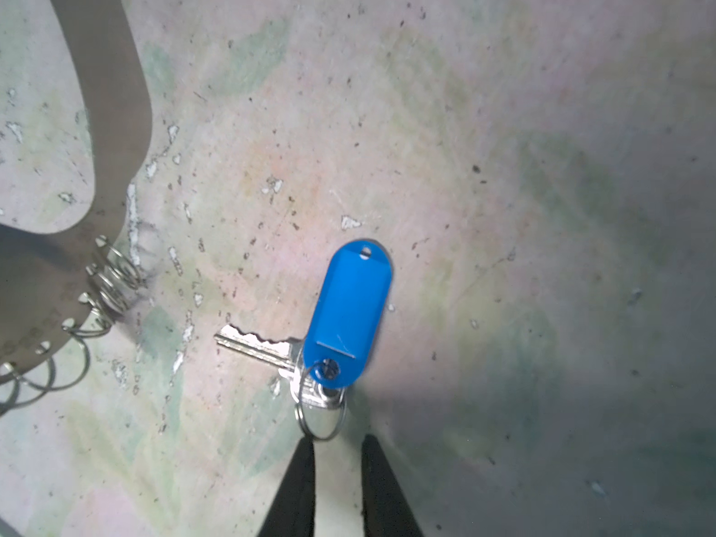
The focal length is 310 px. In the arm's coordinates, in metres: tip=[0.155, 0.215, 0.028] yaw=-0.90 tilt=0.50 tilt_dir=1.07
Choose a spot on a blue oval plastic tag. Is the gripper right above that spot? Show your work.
Blue oval plastic tag: at (329, 332)
Where the gripper would land: (330, 452)
Offset right in the image ≈ -0.002 m
Offset up in the image ≈ 0.032 m
Image right, in the arm's axes = (cos(yaw), sin(yaw)) = (cos(-0.90), sin(-0.90)) = (0.622, -0.783)
Image up, in the arm's axes = (-sin(yaw), cos(yaw)) = (0.783, 0.622)
Move = offset right × image right + offset up × image up = -0.002 × (0.622, -0.783) + 0.032 × (0.783, 0.622) = (0.024, 0.021) m
Goal = tip + move = (0.155, 0.215) + (0.024, 0.021) = (0.179, 0.236) m
Length of the move = √(0.024² + 0.021²) = 0.032 m
Lined up (within 0.02 m)? 0.032 ≥ 0.02, so no
